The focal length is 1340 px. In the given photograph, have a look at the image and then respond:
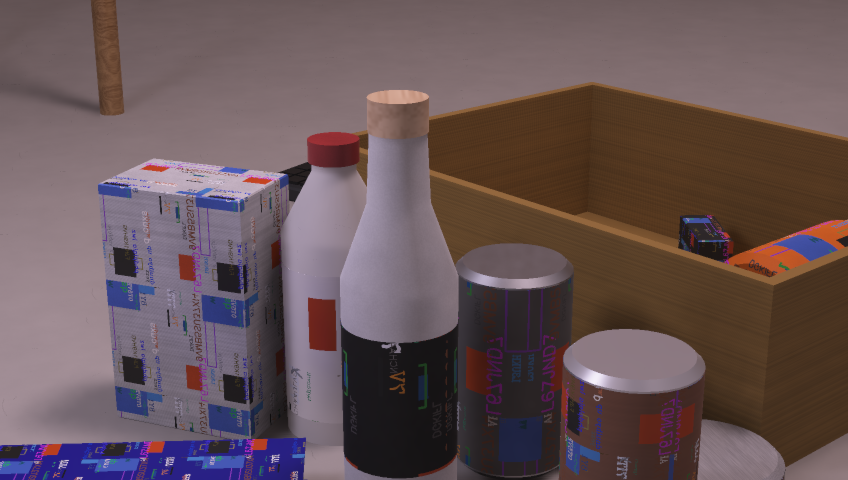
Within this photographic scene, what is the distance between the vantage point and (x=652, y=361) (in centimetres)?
61.7

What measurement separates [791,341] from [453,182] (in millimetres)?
257

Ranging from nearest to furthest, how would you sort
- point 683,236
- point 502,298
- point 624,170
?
point 502,298
point 683,236
point 624,170

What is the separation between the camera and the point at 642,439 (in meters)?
0.603

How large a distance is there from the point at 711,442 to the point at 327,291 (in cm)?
22.9

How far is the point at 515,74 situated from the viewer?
1.776 m

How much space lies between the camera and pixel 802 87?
1.700m

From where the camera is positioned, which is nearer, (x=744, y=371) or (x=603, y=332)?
(x=603, y=332)

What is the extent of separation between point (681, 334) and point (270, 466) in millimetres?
246

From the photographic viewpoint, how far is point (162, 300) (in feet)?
2.593

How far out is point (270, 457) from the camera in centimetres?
72.6

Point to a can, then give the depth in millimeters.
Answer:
[512,358], 728 millimeters

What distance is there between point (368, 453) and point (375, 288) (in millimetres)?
90

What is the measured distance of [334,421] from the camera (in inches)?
31.14

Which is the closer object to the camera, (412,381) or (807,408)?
(412,381)

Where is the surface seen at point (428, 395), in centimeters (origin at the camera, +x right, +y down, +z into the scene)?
(0.2, 7.8, 66.8)

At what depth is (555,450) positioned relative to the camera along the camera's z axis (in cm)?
75.8

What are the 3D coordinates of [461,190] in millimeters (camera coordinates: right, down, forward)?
(25, -33, 889)
